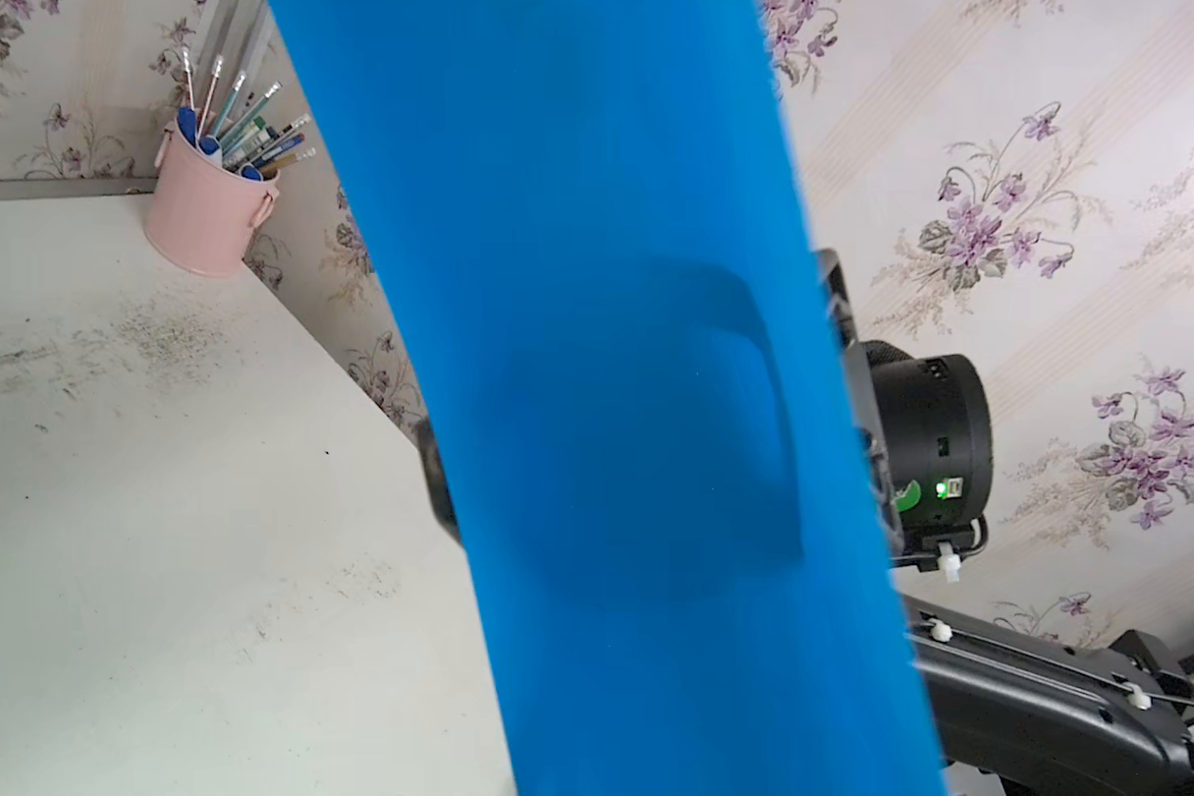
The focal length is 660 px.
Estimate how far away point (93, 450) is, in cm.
50.6
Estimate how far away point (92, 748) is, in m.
0.40
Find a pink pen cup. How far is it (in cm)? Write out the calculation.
Pixel: (211, 208)
Edges: (172, 262), (220, 167)
Size in pixels = sqrt((220 - 172)^2 + (262 - 167)^2) = 106 px
Real size: about 10.7 cm
Distance = focal length * real size / size in pixels = 660 * 10.7 / 106 = 66.6 cm
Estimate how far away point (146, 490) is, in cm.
51.4
